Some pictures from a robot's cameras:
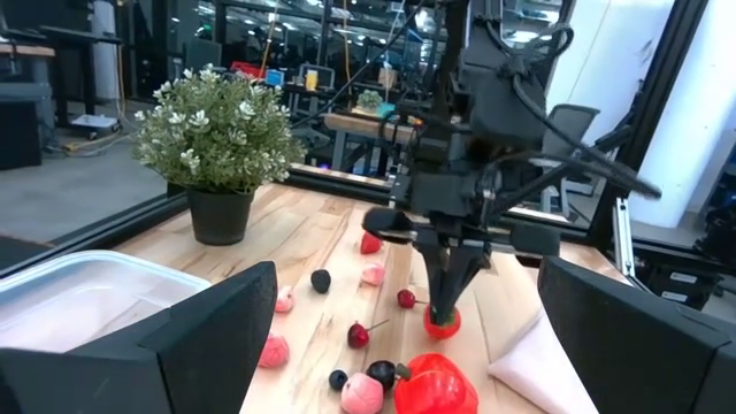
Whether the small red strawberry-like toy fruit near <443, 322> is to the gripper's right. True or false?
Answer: True.
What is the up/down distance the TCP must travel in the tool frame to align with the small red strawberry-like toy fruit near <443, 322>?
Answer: Down by 17.1 centimetres.
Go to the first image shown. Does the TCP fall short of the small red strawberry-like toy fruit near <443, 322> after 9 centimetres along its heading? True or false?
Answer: True.
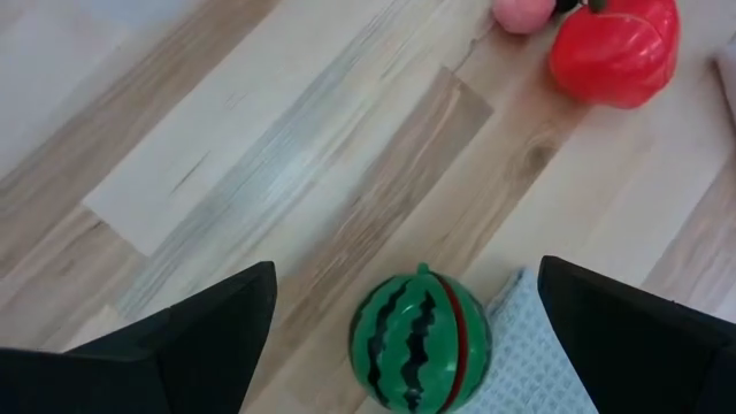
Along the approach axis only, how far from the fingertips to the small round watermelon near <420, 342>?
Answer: 2.8 centimetres.
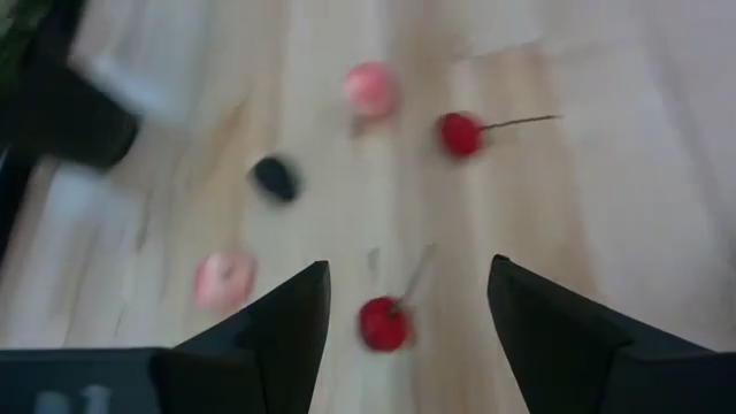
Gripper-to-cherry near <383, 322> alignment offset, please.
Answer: Left by 0.5 centimetres, down by 4.5 centimetres.
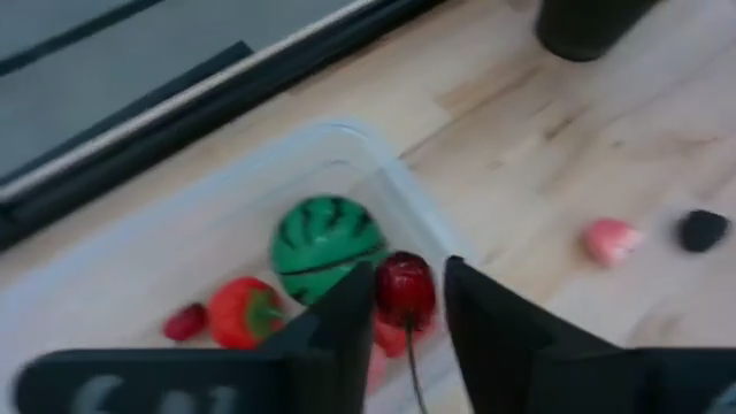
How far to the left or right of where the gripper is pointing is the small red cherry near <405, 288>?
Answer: Left by 0.1 centimetres.
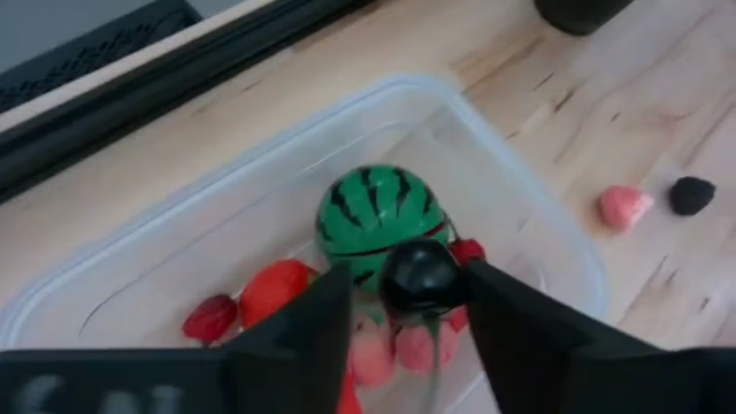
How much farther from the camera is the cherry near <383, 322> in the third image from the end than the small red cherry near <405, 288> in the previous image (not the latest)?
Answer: 5.9 centimetres.
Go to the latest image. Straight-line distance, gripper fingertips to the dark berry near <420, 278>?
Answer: 1.3 centimetres.
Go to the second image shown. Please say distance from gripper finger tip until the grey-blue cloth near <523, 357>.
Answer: 13.0 centimetres.
